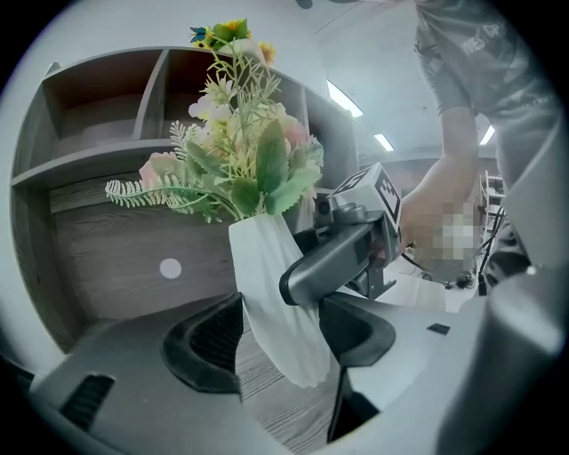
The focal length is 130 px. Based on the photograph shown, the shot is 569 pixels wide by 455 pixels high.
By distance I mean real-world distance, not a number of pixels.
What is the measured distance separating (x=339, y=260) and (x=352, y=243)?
0.066 feet

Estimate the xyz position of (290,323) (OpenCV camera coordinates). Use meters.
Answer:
(0.004, 0.067, 0.081)

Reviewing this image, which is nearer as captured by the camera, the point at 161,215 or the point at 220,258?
the point at 161,215

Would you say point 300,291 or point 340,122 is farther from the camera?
point 340,122

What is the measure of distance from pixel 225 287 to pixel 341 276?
32.9 cm

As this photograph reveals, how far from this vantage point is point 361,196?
0.133 meters

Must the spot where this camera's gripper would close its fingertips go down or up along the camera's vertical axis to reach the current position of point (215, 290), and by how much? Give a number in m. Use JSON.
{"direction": "down", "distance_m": 0.111}

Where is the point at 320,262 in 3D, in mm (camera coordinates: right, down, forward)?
(24, 24, 86)

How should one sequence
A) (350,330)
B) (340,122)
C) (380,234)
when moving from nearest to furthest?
(350,330) → (380,234) → (340,122)

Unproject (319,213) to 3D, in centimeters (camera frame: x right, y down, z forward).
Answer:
(4.8, -1.8, 17.8)

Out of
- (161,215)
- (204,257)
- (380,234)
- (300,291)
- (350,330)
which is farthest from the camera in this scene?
(204,257)

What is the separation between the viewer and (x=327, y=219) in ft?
0.550

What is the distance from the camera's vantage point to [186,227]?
25.2 centimetres

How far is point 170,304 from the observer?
238 mm

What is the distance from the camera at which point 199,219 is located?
0.267 metres

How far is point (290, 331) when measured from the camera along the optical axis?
81mm

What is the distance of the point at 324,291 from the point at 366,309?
0.110 feet

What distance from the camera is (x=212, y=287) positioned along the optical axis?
303 mm

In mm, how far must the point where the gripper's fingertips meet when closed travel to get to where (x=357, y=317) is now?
66

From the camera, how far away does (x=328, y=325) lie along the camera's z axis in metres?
0.072

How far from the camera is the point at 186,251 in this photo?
0.848 ft

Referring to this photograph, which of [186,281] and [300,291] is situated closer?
[300,291]

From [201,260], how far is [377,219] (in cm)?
34.3

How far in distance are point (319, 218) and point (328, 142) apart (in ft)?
1.301

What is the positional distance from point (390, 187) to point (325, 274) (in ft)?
0.467

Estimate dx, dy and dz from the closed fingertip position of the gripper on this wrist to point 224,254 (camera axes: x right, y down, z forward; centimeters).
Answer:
(-15.7, 1.5, 20.3)

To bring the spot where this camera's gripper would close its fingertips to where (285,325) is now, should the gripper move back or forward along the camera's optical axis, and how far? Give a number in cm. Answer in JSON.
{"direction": "back", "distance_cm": 2.8}
